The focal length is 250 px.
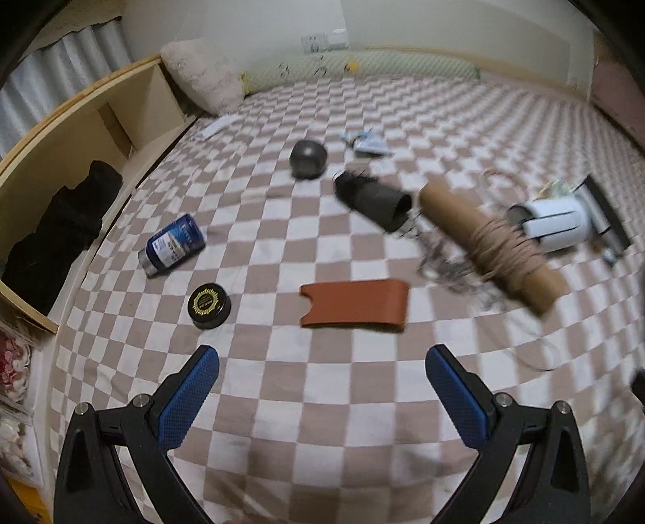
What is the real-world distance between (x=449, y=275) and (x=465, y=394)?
0.191 m

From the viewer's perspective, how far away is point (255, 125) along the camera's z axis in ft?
1.652

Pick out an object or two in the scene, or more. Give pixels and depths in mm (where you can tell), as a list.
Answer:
- checkered bed sheet (322, 423): 180 mm
- twine-wrapped cardboard tube (492, 246): 199 mm
- black round tin (209, 304): 241 mm
- black tube (372, 197): 273 mm
- brown leather case (355, 306): 225 mm
- wooden headboard shelf (80, 133)

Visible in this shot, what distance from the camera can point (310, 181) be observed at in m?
0.353

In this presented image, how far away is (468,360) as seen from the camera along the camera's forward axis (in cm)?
18.3

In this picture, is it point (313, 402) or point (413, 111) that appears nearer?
point (313, 402)

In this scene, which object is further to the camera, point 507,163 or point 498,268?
point 507,163

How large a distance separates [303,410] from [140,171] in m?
0.616

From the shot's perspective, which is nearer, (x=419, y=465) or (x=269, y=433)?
(x=419, y=465)

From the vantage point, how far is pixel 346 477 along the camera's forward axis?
0.148 metres

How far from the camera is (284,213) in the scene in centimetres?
32.4

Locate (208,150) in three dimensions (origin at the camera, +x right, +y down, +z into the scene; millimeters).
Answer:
(-253, -284, 468)

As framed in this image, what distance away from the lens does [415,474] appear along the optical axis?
13.8 centimetres

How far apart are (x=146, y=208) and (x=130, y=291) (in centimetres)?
19.2

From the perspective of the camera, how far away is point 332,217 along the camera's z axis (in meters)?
0.310

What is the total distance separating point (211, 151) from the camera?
0.455 meters

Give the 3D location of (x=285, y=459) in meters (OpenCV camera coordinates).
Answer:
(-0.028, 0.151, 0.163)

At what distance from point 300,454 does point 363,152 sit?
1.376 feet
